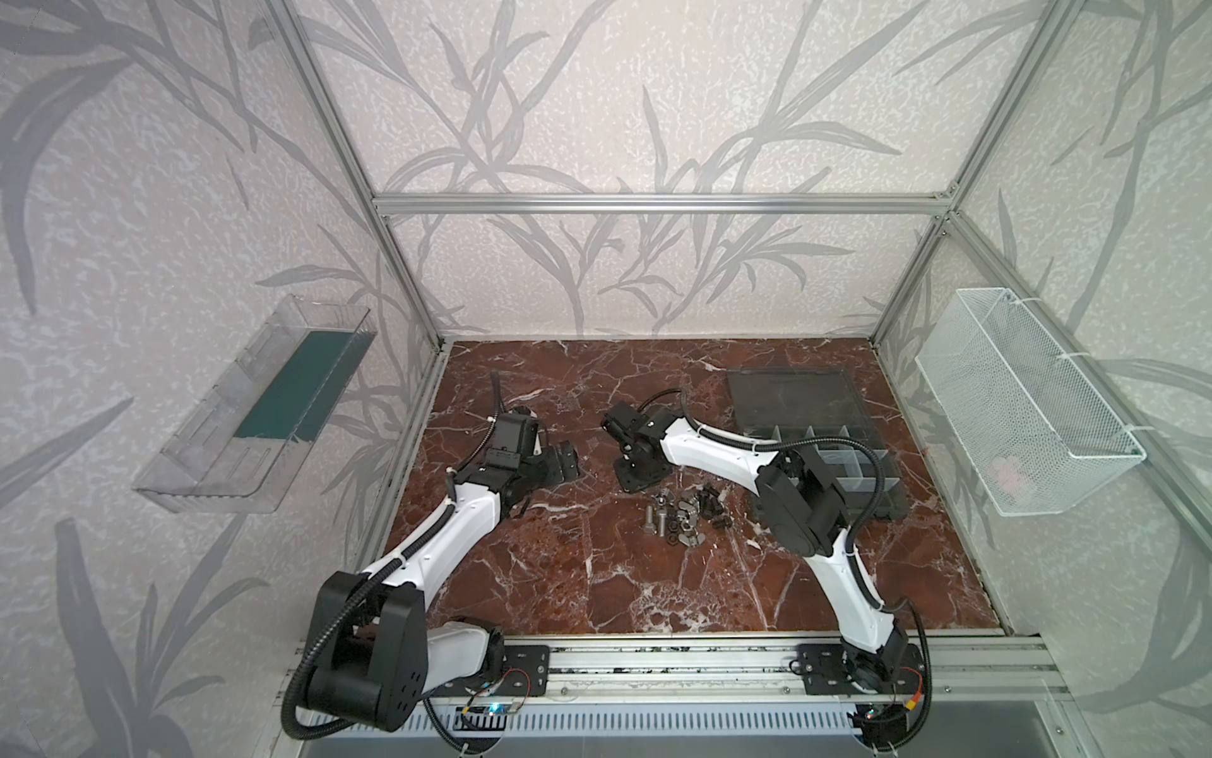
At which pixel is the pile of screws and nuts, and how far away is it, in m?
(682, 518), 0.912 m
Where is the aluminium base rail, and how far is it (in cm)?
(653, 664), 77.4 cm
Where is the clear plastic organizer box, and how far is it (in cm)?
(784, 405), 110.4 cm
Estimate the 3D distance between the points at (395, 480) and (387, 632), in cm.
66.7
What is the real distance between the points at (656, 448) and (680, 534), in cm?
26.9
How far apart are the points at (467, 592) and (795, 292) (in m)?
0.990
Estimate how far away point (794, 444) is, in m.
0.561
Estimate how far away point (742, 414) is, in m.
1.072
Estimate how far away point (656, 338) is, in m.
1.260
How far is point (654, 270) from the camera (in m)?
1.120
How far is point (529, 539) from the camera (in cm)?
89.8
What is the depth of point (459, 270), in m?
1.109
